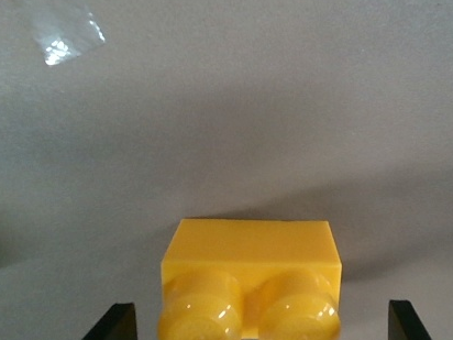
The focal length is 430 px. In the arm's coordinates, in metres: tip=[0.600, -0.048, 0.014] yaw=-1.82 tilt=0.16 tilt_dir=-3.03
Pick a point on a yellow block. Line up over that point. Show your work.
Yellow block: pixel (240, 278)
Spot straight below the gripper: (264, 310)
Gap right in the picture ~ -0.009 m
Gap up in the picture ~ 0.022 m
Picture right, in the arm's axes = (cos(yaw), sin(yaw)) = (cos(-1.82), sin(-1.82)) = (-0.247, -0.969)
Picture up, in the arm's axes = (-sin(yaw), cos(yaw)) = (0.969, -0.247)
Move = gap right * picture right + gap up * picture up = -0.009 * (-0.247, -0.969) + 0.022 * (0.969, -0.247) = (0.024, 0.003) m
Target = tip + move = (0.600, -0.048) + (0.024, 0.003) = (0.624, -0.045) m
Distance to move = sqrt(0.024**2 + 0.003**2) = 0.024 m
Lined up to begin with (within 0.02 m)? 0.024 >= 0.02, so no
